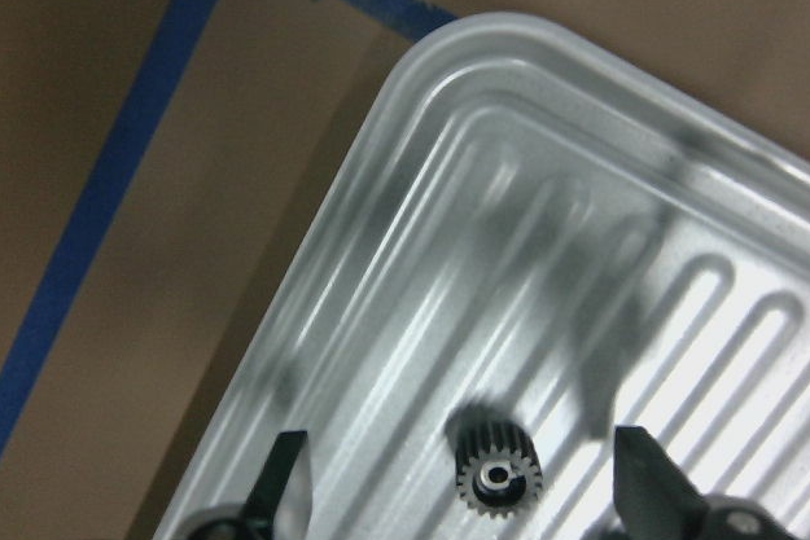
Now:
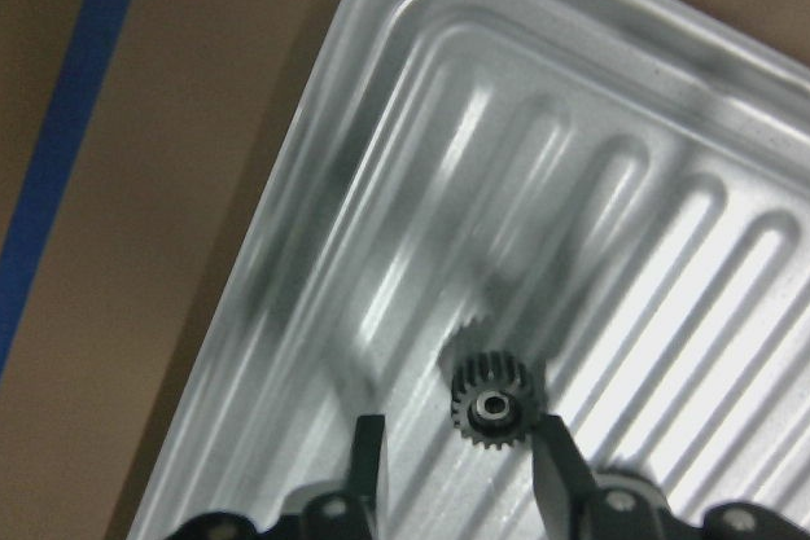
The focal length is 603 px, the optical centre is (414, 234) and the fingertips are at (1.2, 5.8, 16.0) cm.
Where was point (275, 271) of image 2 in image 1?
[302, 321]
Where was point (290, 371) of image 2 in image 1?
[307, 418]
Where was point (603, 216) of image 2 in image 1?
[616, 290]
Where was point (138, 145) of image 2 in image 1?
[179, 198]
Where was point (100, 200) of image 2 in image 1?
[138, 246]
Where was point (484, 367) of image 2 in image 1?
[486, 438]
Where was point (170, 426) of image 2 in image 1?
[188, 465]
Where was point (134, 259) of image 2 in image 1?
[166, 302]
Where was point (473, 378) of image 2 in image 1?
[476, 450]
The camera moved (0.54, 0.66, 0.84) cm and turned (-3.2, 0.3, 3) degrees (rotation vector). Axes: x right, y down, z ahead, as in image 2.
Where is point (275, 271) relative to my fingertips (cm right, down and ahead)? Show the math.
In image 1: (302, 321)
Lens distortion: small
Corrected for the turn = (302, 321) rotated by (3.2, -0.3, -3) degrees = (303, 293)
Shift in x = 303 - 275 = 28 px
Pixels from centre = 303 - 414 = -111 px
Depth = (focal length * move right - pixels from centre * move ahead) / shift = (603 * 0.54 - (-111) * 0.84) / 28 = (325.62 - (-93.24)) / 28 = 418.86 / 28 = 15.0 cm
Right of the camera = (x - centre x) * depth / focal length = (275 - 414) * 15.0 / 603 = -3.5 cm
Down from the camera = (y - centre y) * depth / focal length = (271 - 234) * 15.0 / 603 = 0.9 cm
From the fingertips = (right, down, depth) - fingertips = (-3.5, 0.9, 15.0) - (1.2, 5.8, 16.0) = (-4.7, -4.9, -1.0) cm
Between the fingers? no
